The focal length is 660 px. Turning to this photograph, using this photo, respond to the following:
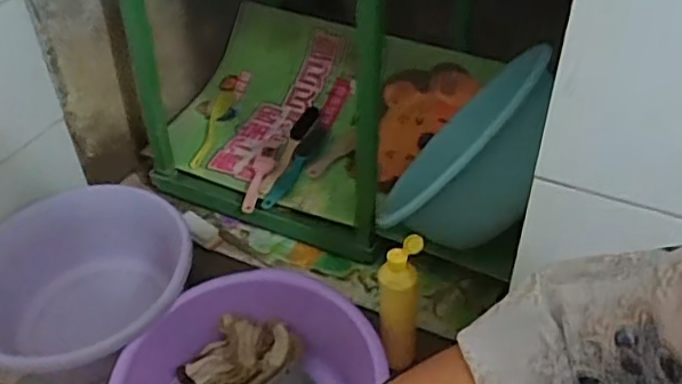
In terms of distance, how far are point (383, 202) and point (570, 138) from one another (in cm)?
59.1

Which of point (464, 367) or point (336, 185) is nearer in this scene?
point (464, 367)

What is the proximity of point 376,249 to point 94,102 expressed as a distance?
0.62 meters

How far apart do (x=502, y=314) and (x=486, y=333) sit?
0.60 inches

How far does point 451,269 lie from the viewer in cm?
111.6

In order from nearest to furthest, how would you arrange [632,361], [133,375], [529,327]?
[632,361] < [529,327] < [133,375]

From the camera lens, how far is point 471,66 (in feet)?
4.37

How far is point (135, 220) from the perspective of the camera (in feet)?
3.76

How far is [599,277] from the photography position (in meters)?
0.41

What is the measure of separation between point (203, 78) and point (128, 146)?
24.3 centimetres

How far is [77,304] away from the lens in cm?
115.8

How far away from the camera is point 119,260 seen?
1.16m

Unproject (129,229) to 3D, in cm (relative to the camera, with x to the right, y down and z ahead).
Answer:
(-37.3, 6.6, 115.0)

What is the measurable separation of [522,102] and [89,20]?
0.79 metres

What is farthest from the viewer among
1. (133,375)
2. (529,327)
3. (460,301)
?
(460,301)

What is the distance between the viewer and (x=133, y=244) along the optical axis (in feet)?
3.81

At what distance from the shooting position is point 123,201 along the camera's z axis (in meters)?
1.13

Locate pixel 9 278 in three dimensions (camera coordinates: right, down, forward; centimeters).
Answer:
(-56.1, 14.6, 109.5)

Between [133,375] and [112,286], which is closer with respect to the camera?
[133,375]

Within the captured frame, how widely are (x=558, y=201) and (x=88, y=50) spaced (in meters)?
0.94

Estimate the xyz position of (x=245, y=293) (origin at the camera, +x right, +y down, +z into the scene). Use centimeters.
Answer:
(-14.4, 15.1, 99.0)

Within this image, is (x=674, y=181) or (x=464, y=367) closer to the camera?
(x=464, y=367)

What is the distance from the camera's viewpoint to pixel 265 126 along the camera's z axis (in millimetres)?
1377
